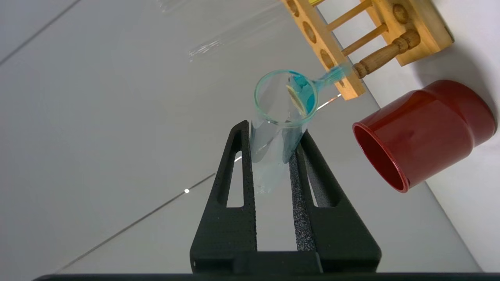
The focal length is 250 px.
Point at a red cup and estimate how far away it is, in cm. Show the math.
Position in the image: (422, 133)
Endpoints: (405, 94), (447, 166)
Apparent size = √((447 - 405)² + (166 - 94)²) = 83 px
Real size ≈ 7.6 cm
Depth = focal length × real size / apparent size = 250 × 7.6 / 83 = 22.9 cm
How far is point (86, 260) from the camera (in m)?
0.50
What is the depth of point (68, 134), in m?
0.47
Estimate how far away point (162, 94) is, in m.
0.45
